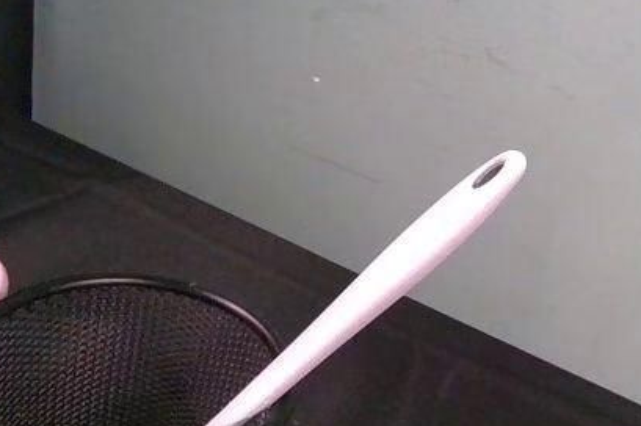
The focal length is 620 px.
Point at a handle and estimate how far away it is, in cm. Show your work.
Location: (434, 235)
Edges: (329, 305), (354, 334)
Size in pixels = √((354 − 329)² + (334 − 305)²) = 38 px
True size ≈ 1.1 cm
Depth = focal length × true size / size in pixels = 620 × 1.1 / 38 = 17.9 cm
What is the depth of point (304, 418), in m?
0.319
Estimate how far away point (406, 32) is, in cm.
67.1
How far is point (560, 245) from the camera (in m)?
0.704
